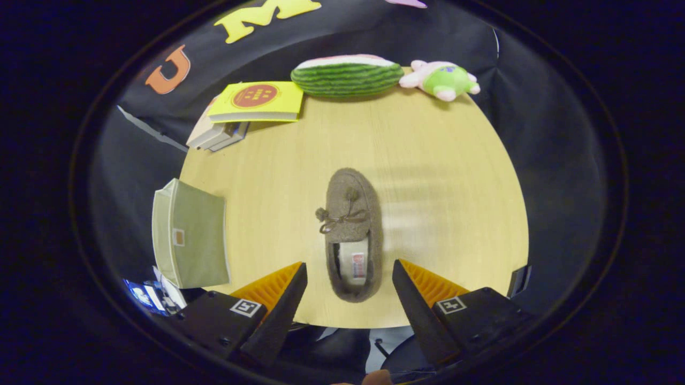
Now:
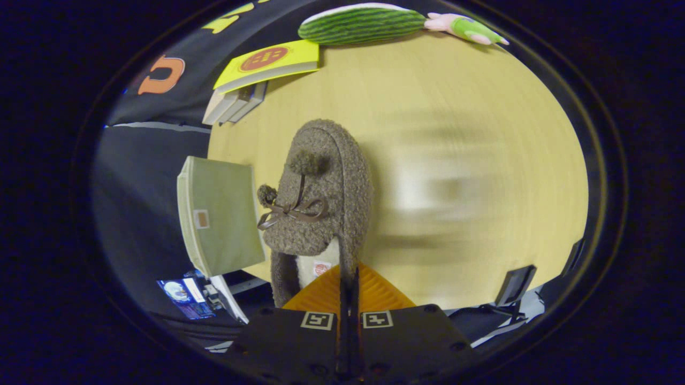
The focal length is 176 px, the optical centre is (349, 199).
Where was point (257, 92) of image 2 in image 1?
[240, 129]
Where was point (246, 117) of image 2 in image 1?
[225, 150]
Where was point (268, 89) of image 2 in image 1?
[250, 128]
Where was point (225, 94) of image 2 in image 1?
[214, 124]
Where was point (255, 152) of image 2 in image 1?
[229, 185]
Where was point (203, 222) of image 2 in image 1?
[179, 240]
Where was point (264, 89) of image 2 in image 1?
[246, 128]
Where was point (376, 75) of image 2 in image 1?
[341, 136]
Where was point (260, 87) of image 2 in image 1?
[243, 125]
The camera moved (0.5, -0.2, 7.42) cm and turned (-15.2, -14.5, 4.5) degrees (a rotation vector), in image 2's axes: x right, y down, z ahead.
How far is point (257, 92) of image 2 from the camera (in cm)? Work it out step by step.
In image 1: (240, 129)
Lens distortion: too large to triangulate
Estimated depth ≈ 35.3 cm
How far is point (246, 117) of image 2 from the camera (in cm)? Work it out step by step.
In image 1: (225, 150)
Lens distortion: too large to triangulate
Estimated depth ≈ 42.3 cm
